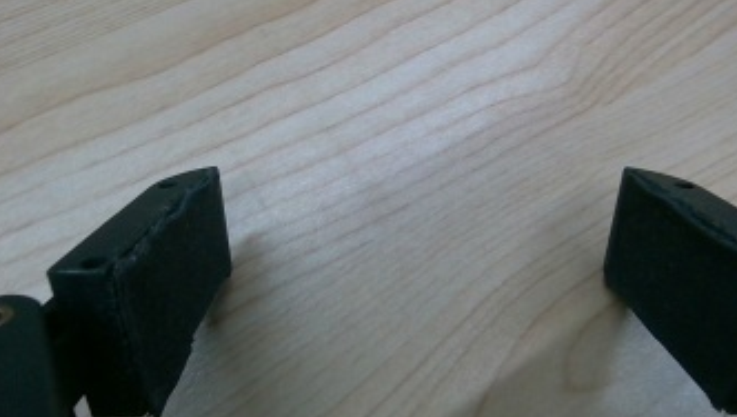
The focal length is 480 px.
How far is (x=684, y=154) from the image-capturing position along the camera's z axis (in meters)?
0.116

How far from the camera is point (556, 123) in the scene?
0.394 feet

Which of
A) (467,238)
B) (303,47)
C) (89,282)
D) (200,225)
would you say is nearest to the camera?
(89,282)

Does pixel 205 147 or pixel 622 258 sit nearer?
pixel 622 258

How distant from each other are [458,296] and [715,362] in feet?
0.159

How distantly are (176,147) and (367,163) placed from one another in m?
0.047

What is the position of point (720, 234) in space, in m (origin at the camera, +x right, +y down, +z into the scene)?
(0.049, 0.004, 0.065)

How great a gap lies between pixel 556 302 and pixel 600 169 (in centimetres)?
3.6

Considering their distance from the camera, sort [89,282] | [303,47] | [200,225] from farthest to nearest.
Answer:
[303,47] → [200,225] → [89,282]

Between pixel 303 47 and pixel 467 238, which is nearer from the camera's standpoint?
pixel 467 238

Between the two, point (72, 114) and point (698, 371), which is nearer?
point (698, 371)

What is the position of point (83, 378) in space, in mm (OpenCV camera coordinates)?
(-39, 23, 66)

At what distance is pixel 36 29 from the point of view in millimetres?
136

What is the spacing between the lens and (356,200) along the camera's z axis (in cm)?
11.3

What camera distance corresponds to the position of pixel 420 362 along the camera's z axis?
99mm

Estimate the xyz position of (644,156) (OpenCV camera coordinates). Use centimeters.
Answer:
(6.8, -1.3, 11.6)

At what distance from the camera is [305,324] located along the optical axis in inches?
4.04

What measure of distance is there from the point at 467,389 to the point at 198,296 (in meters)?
0.055

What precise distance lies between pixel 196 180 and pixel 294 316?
1.39 inches

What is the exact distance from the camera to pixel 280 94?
12.5 centimetres

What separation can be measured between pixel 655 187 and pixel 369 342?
0.203 feet

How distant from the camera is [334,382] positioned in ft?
0.321

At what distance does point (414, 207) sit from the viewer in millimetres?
112
